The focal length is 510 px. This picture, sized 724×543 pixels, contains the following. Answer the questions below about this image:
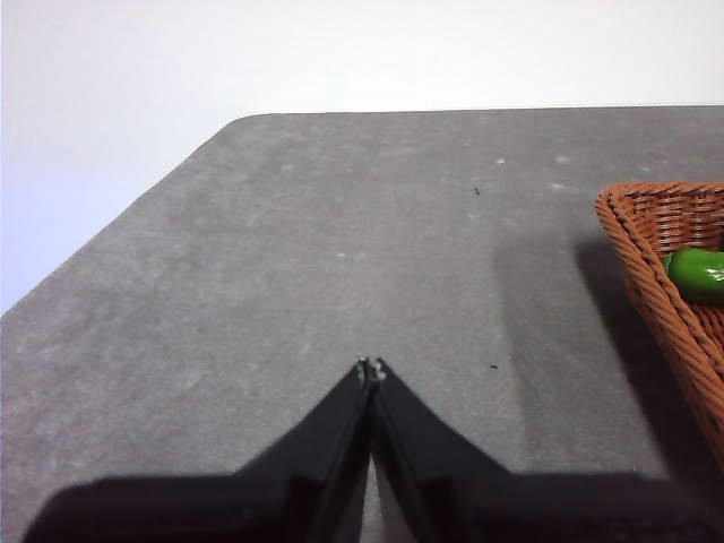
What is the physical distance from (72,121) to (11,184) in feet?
0.544

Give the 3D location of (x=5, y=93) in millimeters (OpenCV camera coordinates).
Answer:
(-550, -270, 772)

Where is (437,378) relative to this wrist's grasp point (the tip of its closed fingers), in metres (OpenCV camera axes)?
(0.038, 0.034, 0.162)

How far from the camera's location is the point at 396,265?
1.310ft

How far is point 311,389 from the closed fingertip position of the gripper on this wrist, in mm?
168

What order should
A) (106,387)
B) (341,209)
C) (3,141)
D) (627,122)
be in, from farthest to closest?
(3,141)
(627,122)
(341,209)
(106,387)

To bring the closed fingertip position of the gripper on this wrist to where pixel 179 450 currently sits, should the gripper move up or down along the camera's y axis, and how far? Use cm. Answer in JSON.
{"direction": "down", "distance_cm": 6.4}

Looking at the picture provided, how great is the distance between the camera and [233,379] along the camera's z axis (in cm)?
30.3

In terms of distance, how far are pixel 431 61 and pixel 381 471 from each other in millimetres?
693

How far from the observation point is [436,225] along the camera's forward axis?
45.0 centimetres

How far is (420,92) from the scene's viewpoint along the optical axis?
73.1 centimetres

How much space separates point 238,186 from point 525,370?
1.227ft

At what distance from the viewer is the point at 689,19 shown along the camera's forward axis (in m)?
0.659

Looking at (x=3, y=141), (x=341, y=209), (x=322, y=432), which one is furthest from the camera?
(x=3, y=141)

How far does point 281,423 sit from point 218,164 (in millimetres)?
422

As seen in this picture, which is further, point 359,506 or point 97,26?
point 97,26

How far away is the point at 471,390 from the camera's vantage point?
0.285 m

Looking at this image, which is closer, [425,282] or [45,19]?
[425,282]

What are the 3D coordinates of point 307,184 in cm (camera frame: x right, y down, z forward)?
(-6.7, -9.2, 54.3)

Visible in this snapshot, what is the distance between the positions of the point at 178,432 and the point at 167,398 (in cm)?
2.8

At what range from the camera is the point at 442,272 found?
1.272 ft

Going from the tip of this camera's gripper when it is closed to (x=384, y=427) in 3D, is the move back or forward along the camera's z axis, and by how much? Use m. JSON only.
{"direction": "back", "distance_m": 0.033}

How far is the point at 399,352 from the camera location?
0.314m

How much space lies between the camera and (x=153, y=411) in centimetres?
28.5

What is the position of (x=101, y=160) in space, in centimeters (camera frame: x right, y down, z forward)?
(-42.6, -17.8, 81.7)

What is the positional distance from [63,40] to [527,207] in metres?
0.691

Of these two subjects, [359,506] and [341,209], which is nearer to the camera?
[359,506]
